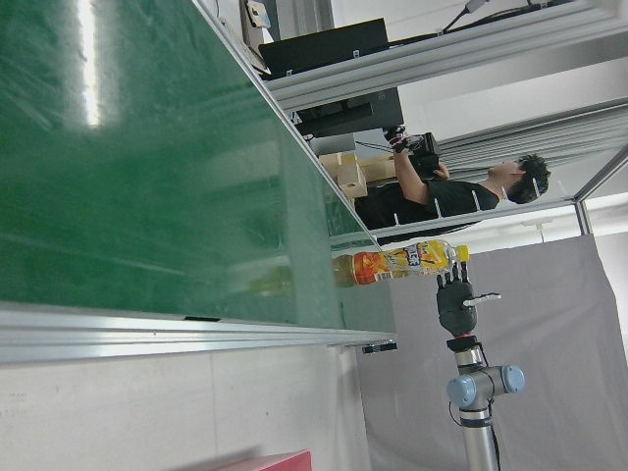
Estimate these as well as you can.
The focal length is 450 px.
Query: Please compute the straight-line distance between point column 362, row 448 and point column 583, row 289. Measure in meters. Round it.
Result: 1.0m
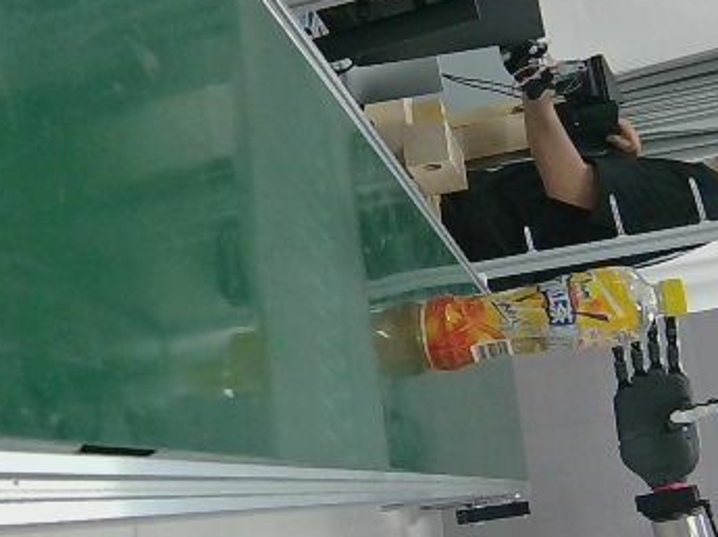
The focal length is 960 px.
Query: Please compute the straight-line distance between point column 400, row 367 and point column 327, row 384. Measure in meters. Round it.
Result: 0.2m
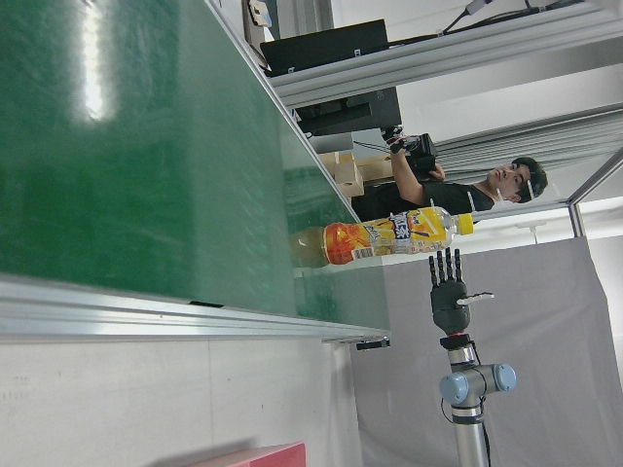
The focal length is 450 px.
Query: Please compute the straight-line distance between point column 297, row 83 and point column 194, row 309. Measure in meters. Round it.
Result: 0.5m
